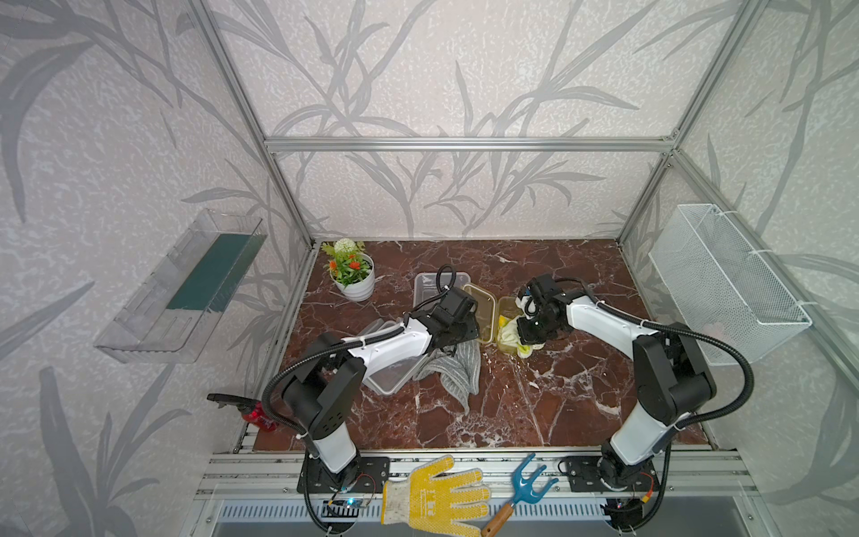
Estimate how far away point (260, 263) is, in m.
0.982
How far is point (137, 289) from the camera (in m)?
0.598
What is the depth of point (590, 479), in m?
0.741
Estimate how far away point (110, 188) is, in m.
0.553
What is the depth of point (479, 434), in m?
0.813
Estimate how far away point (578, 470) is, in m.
0.753
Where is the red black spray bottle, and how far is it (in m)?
(251, 409), 0.728 m
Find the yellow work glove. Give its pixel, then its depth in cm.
(431, 506), 70.9 cm
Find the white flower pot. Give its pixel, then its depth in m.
(363, 290), 1.014 m
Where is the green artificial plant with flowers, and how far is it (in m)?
(348, 262), 0.945 m
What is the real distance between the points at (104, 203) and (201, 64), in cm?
41.5
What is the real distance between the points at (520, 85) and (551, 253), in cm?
57.3
